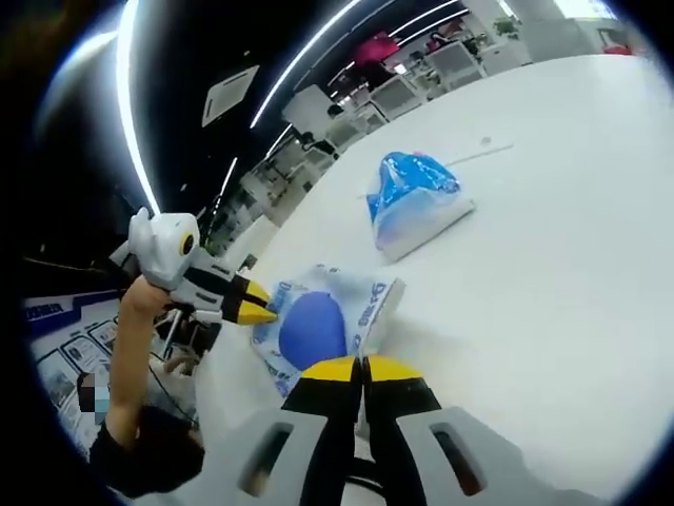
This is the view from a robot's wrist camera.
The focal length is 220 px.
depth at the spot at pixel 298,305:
214 millimeters.
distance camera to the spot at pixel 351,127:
2526 millimeters.
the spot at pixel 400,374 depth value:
84 millimeters.
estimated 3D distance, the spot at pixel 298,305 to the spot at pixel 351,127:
2879 millimeters.
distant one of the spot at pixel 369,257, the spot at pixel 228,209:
The spot at pixel 228,209.
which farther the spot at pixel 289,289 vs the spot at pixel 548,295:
The spot at pixel 289,289.
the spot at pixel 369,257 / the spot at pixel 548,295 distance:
191 millimeters.
